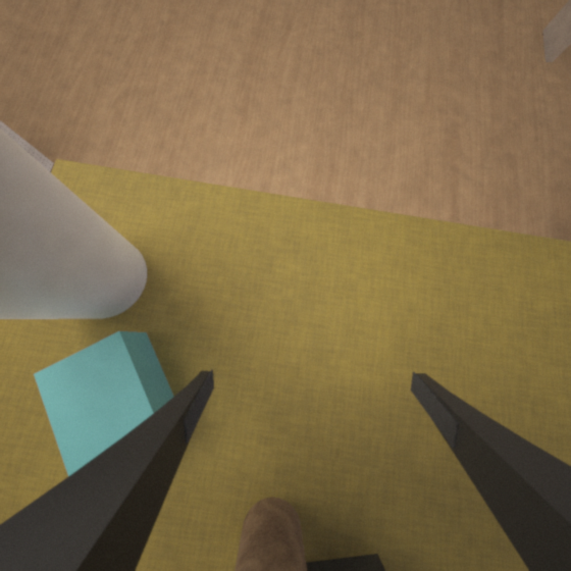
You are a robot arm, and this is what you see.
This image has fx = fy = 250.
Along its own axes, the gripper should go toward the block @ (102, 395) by 8.7 cm to the left and 1.6 cm down.
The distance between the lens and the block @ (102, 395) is 10.7 cm.
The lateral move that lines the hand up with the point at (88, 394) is 9.3 cm to the left.
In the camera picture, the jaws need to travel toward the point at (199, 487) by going down.
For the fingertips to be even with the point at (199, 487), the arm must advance 1.6 cm.
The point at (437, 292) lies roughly 10.2 cm from the fingertips.
